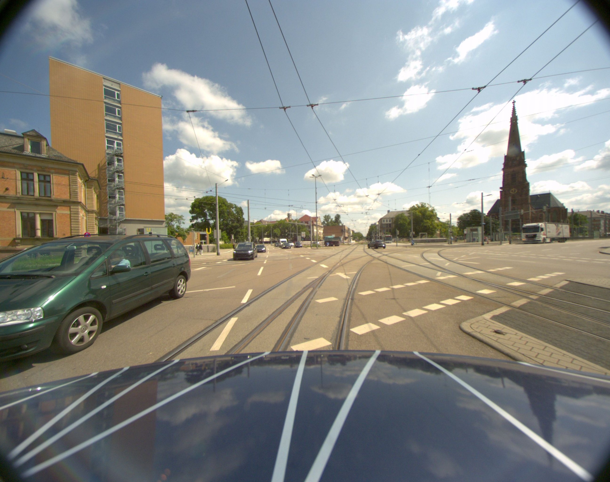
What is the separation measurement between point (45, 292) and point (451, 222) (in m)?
61.1

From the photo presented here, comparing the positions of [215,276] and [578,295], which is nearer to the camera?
[578,295]

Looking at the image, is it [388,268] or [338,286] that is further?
[388,268]

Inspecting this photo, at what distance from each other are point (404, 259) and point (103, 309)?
60.3 ft

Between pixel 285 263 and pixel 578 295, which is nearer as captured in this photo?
pixel 578 295

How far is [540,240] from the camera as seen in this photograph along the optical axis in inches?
1508

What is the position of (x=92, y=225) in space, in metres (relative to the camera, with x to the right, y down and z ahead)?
(-29.71, -2.55, 29.78)

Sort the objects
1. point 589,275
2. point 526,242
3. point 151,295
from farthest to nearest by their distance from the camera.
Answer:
point 526,242 > point 589,275 > point 151,295

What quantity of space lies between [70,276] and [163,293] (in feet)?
5.67

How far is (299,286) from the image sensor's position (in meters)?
7.94

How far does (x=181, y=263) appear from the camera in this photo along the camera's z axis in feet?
20.3

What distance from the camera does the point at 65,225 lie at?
23.5 m

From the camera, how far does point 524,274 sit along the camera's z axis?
386 inches

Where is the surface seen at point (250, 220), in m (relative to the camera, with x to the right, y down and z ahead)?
(-11.93, -4.83, 45.51)

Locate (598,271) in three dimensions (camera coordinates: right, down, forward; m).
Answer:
(13.91, 1.36, 10.21)

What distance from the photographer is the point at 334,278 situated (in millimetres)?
9780

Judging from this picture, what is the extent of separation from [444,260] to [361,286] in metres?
12.2

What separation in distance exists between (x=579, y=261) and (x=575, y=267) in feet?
16.9

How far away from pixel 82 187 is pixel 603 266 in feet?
155

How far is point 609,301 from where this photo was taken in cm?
558

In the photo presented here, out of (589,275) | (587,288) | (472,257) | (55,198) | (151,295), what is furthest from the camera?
(55,198)

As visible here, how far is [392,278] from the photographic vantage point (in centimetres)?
971

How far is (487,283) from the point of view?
26.6 feet
